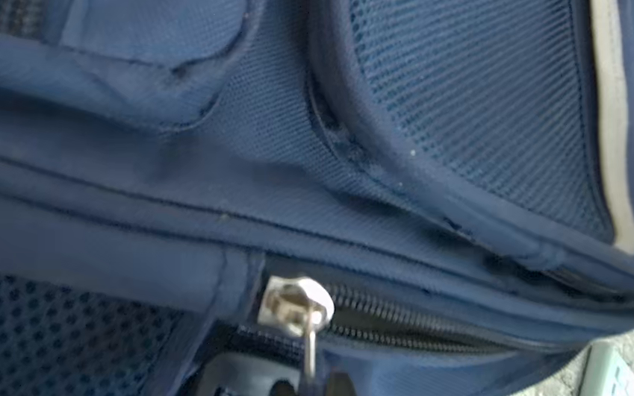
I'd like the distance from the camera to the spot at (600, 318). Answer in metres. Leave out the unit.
0.134

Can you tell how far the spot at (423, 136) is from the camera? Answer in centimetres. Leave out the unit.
10.3

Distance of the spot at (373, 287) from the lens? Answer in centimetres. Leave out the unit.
10.3

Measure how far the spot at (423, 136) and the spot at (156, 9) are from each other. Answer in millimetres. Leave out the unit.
57

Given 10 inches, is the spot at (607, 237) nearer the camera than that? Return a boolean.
true

